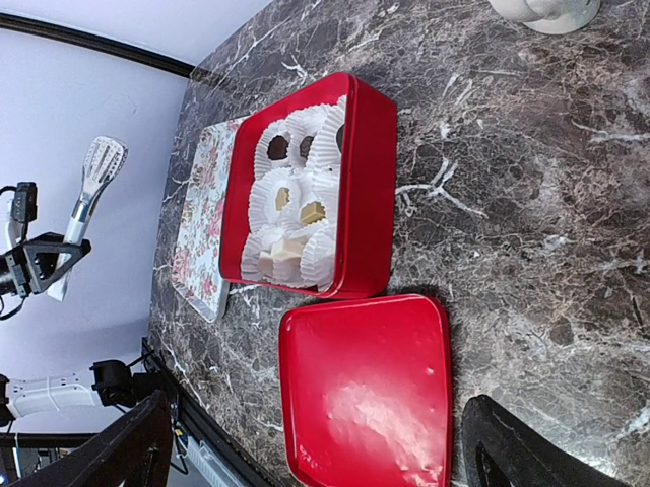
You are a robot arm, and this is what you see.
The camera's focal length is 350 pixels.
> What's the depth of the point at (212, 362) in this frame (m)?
Roughly 0.487 m.
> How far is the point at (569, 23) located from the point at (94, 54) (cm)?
That's roughly 94.9 cm.
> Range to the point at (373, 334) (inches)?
10.8 in.
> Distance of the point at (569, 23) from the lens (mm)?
I'd estimate 160 mm.
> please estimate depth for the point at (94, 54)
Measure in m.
Roughly 0.668 m.
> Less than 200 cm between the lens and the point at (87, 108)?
yep
